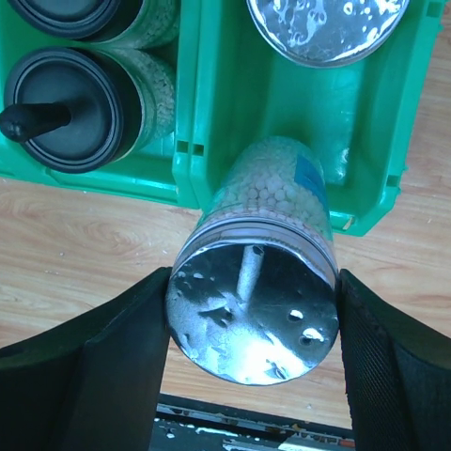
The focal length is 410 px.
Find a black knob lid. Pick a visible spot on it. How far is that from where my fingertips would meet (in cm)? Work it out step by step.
Where the fingertips would meet: pixel (253, 276), depth ≈ 14.9 cm
Black knob lid: pixel (28, 119), depth ≈ 16.4 cm
Ahead = object depth − fingertip depth = 16.4 − 14.9 = 1.5 cm
Right of the fingertips ≈ -9.2 cm
Down from the fingertips ≈ -6.2 cm
Distance = √(ahead² + right² + down²) = √(1.5² + (-9.2)² + (-6.2)²) = 11.2 cm
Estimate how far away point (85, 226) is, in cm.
34.6
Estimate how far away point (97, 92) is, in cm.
19.2
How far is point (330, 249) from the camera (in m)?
0.139
